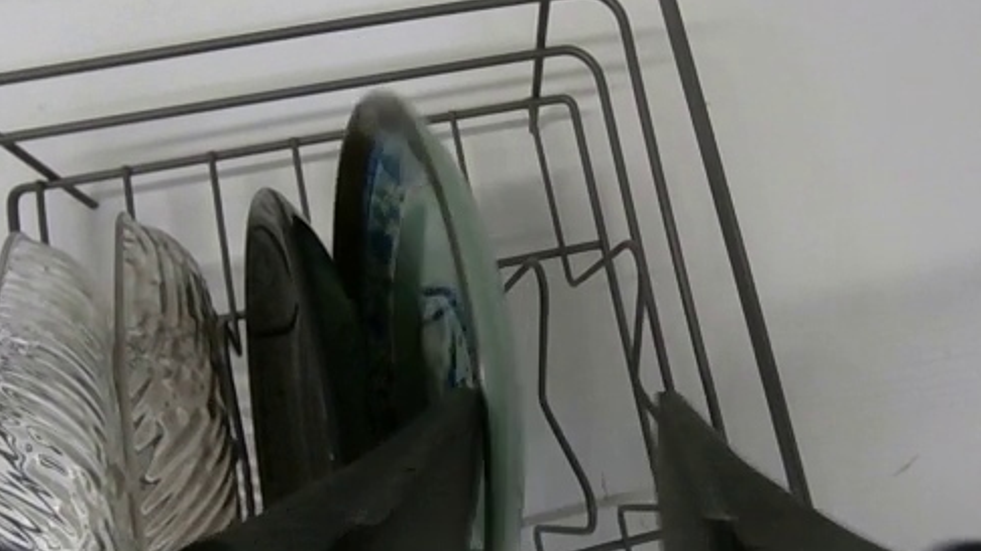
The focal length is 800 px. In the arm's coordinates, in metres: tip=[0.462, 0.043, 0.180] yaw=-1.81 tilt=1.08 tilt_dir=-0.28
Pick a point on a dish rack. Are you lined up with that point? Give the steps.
Dish rack: at (602, 525)
Spot straight below the gripper: (552, 446)
Error right in the picture ≈ 0.020 m
Error up in the picture ≈ -0.030 m
Picture right, in the arm's axes = (cos(yaw), sin(yaw)) = (cos(-1.81), sin(-1.81)) = (-0.237, -0.972)
Picture up, in the arm's axes = (-sin(yaw), cos(yaw)) = (0.972, -0.237)
Move = error right × picture right + error up × picture up = 0.020 × (-0.237, -0.972) + (-0.030) × (0.972, -0.237) = (-0.034, -0.012) m
Goal = tip + move = (0.462, 0.043) + (-0.034, -0.012) = (0.428, 0.031) m
Distance to move = √((-0.034)² + (-0.012)²) = 0.036 m
Lined up (within 0.02 m)? 0.036 ≥ 0.02, so no
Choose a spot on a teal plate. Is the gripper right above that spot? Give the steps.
Teal plate: at (412, 253)
Spot straight below the gripper: (552, 446)
Error right in the picture ≈ -0.034 m
Error up in the picture ≈ 0.038 m
Picture right, in the arm's axes = (cos(yaw), sin(yaw)) = (cos(-1.81), sin(-1.81)) = (-0.237, -0.972)
Picture up, in the arm's axes = (-sin(yaw), cos(yaw)) = (0.972, -0.237)
Move = error right × picture right + error up × picture up = -0.034 × (-0.237, -0.972) + 0.038 × (0.972, -0.237) = (0.045, 0.024) m
Goal = tip + move = (0.462, 0.043) + (0.045, 0.024) = (0.507, 0.067) m
Distance to move = √(0.045² + 0.024²) = 0.051 m
Lined up (within 0.02 m)? 0.051 ≥ 0.02, so no
